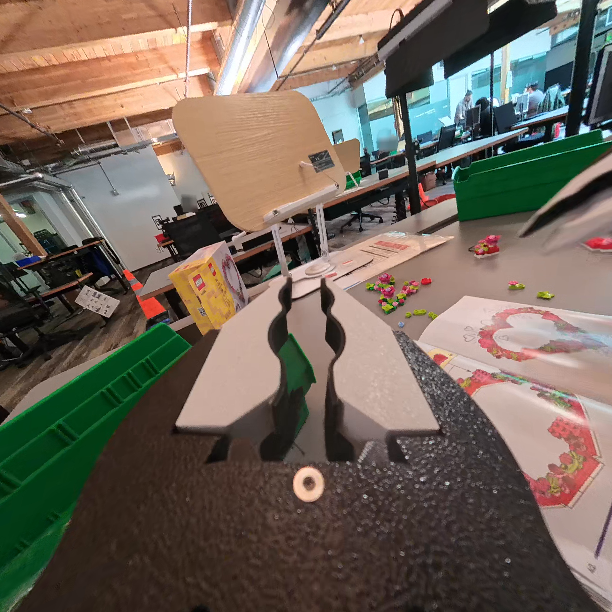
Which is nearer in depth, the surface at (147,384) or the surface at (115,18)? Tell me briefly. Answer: the surface at (147,384)
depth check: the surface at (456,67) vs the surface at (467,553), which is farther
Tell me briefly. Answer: My answer is the surface at (456,67).
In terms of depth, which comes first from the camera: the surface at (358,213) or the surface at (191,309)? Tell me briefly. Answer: The surface at (191,309), I think.
